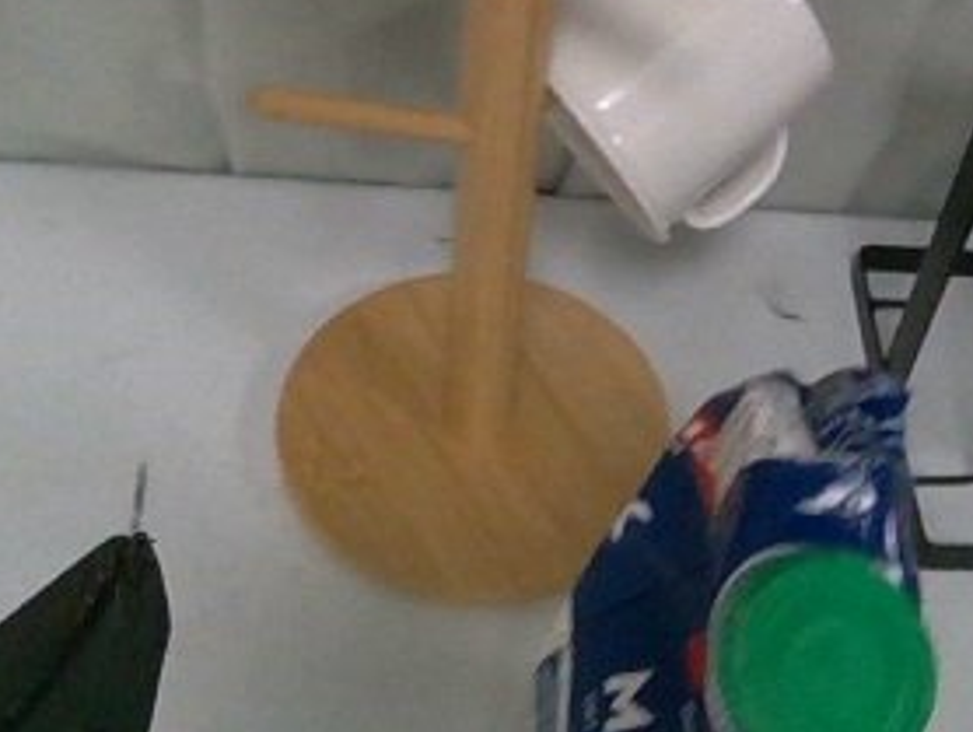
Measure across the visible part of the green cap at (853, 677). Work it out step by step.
Real size ~ 2.8 cm
Edges: (725, 720), (927, 653)
Size in the image = sqrt((927 - 725)**2 + (720 - 653)**2) = 213 px
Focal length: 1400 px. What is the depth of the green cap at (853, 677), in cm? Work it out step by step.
Distance = focal length * real size / size in the image = 1400 * 2.8 / 213 = 18.4 cm
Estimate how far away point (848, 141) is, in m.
0.49
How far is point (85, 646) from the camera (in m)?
0.09
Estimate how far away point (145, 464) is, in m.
0.43
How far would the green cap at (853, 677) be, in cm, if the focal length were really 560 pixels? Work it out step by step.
Distance = focal length * real size / size in the image = 560 * 2.8 / 213 = 7.4 cm
